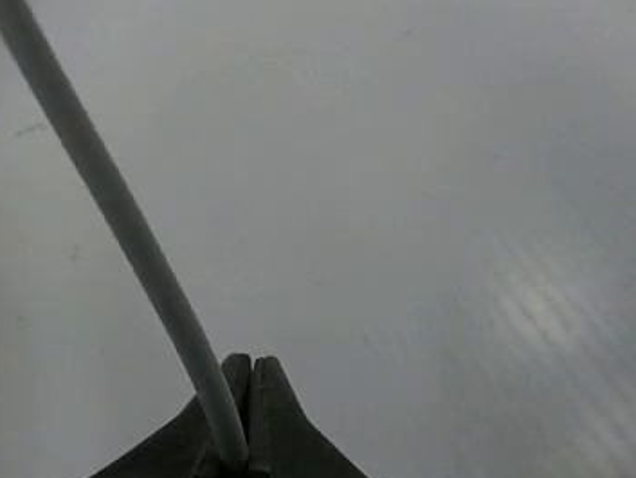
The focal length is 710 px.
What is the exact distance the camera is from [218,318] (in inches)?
10.32

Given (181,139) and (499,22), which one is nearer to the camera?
(499,22)

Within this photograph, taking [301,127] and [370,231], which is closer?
[370,231]

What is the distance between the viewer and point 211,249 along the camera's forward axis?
0.28m

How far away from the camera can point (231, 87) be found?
33.2 cm

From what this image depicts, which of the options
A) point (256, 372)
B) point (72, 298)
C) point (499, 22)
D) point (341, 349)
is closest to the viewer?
point (256, 372)

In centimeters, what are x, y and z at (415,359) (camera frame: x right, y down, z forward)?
(2.9, 3.6, 21.2)

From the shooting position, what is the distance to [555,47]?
24.6 cm

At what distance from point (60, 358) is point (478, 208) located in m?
0.19

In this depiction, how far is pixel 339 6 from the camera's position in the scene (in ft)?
1.05

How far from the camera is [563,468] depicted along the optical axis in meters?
0.18

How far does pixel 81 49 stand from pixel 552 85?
30.3 centimetres

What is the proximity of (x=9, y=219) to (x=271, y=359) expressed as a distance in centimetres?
28.9

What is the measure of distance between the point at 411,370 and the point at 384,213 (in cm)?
6.0

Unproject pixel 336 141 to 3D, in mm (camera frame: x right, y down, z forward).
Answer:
(7, -37, 278)

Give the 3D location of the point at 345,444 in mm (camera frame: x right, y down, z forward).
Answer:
(8, 62, 210)

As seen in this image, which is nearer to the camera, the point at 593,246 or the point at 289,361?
the point at 593,246

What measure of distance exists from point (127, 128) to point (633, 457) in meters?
0.28

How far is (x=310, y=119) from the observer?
11.50 inches

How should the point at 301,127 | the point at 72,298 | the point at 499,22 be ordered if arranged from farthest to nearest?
the point at 72,298 → the point at 301,127 → the point at 499,22

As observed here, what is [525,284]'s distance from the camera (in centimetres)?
20.7

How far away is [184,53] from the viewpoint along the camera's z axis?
1.211ft

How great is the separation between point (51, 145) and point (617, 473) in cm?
33.5
